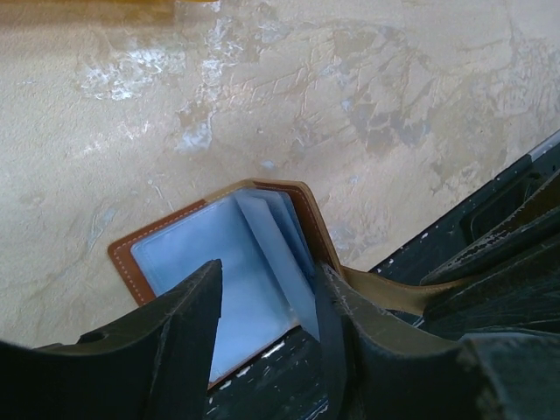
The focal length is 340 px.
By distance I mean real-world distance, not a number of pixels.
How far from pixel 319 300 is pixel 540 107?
1.285ft

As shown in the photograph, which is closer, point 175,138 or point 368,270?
point 175,138

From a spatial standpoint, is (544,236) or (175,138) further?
(175,138)

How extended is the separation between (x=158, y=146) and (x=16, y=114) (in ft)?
0.207

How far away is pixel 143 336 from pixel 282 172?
16.2 cm

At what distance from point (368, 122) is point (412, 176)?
62mm

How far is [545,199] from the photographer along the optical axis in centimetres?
9.6

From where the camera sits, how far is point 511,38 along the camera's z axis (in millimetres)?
331

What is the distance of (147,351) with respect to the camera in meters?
0.063

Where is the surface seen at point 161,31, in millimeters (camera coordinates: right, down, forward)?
(-67, -97, 181)

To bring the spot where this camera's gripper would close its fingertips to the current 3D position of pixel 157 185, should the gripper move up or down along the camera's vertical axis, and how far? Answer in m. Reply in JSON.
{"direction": "up", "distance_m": 0.040}

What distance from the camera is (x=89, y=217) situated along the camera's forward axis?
0.564 ft

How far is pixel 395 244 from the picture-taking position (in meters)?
0.277

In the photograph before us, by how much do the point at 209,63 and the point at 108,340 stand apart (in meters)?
0.169

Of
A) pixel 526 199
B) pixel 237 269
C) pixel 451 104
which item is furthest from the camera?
pixel 526 199

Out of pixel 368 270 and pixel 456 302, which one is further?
pixel 368 270

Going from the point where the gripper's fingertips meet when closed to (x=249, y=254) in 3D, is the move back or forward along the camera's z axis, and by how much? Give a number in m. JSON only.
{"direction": "forward", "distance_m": 0.063}

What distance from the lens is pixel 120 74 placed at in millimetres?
174

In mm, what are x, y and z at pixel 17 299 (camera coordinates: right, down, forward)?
(-127, 41, 160)

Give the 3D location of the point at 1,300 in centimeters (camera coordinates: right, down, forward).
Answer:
(-13.3, 4.1, 15.7)

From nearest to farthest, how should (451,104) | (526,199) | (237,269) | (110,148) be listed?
(110,148)
(237,269)
(451,104)
(526,199)

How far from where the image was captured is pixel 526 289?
3.74 inches

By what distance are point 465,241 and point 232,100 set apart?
0.247m

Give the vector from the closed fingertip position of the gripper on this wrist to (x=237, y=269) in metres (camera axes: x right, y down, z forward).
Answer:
(-0.021, 0.010, 0.061)

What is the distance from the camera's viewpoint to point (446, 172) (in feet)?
0.983

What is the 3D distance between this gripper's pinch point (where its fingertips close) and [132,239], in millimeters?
82

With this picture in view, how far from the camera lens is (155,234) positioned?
0.613ft
